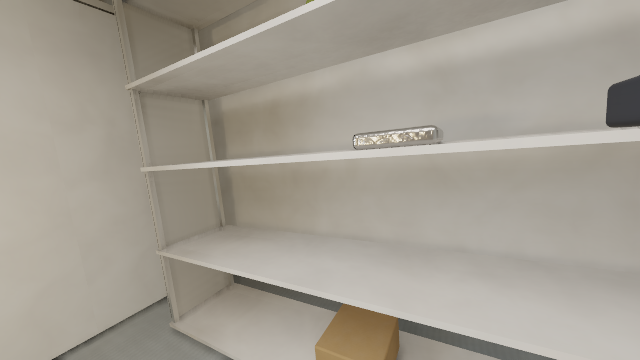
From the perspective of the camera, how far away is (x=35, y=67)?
140.8 cm

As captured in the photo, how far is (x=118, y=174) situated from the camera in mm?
1749

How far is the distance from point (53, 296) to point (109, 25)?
185.0cm

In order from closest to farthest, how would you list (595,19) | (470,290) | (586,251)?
(470,290), (595,19), (586,251)

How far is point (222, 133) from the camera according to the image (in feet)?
6.997

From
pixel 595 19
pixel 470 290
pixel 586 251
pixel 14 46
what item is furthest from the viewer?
pixel 14 46

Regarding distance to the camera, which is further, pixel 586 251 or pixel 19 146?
pixel 19 146

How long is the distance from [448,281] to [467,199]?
1.746 feet

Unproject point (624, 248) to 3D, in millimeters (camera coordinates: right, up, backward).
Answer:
(1313, -295, -1026)

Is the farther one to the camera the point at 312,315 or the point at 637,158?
the point at 312,315

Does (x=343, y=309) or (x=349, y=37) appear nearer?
(x=349, y=37)

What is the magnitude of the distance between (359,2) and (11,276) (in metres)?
2.222

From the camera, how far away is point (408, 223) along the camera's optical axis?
145.6 cm

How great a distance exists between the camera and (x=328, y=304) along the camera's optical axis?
69.25 inches

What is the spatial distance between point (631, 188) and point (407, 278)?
1003 mm

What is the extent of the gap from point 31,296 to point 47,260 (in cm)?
20.1

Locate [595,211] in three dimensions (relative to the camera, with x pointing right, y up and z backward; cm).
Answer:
(121.8, -13.9, -105.2)

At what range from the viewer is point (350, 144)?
155.9cm

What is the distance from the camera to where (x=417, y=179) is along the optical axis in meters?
1.392

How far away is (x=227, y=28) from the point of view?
1914 mm

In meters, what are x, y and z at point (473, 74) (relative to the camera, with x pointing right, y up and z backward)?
(0.766, 0.526, -1.186)

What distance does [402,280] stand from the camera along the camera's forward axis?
98.2 cm

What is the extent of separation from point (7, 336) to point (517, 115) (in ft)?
9.535
